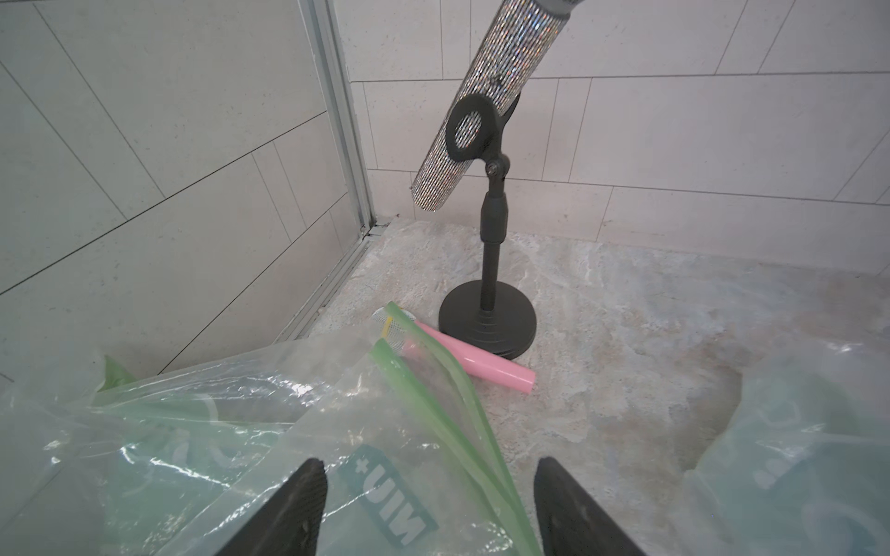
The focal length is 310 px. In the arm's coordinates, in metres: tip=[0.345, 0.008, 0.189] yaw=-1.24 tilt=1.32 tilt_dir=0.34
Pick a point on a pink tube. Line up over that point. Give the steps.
Pink tube: at (481, 360)
Where the gripper would land: below the picture
Error right in the picture ≈ 0.038 m
Error up in the picture ≈ 0.147 m
Picture right, in the arm's axes = (cos(yaw), sin(yaw)) = (cos(-1.24), sin(-1.24)) = (0.325, -0.946)
Picture up, in the arm's axes = (-sin(yaw), cos(yaw)) = (0.946, 0.325)
Move = error right · picture right + error up · picture up = 0.038 · (0.325, -0.946) + 0.147 · (0.946, 0.325) = (0.151, 0.012) m
Goal = tip + move = (0.345, 0.008) + (0.151, 0.012) = (0.496, 0.020) m
Distance to move = √(0.151² + 0.012²) = 0.151 m
Lined up to begin with (within 0.02 m)? 0.151 ≥ 0.02, so no
